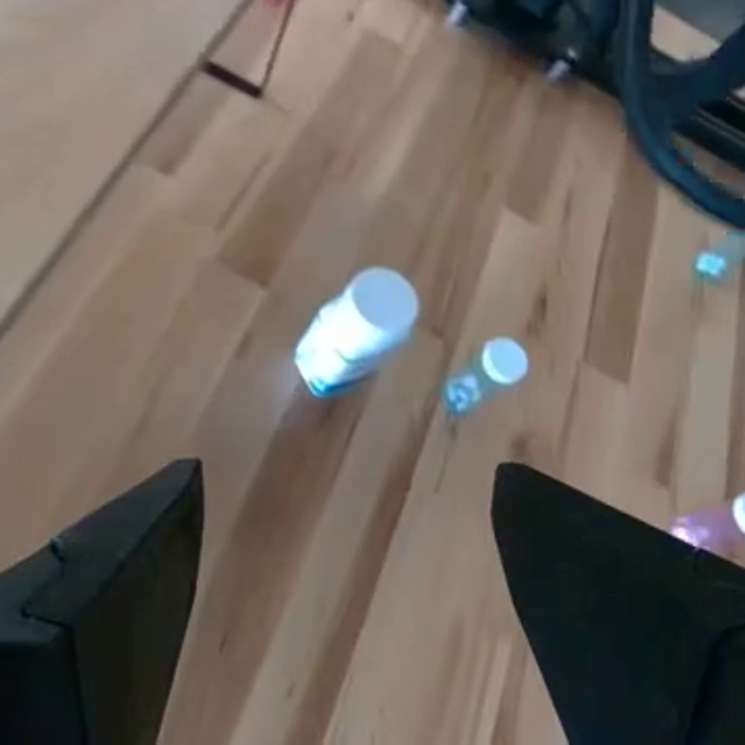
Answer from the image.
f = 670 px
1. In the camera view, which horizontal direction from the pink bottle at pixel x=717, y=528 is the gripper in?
Left.
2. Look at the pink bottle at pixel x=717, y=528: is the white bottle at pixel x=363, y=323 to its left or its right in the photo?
Left.
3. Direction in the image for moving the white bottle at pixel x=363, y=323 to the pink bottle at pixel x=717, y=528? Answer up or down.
Down.
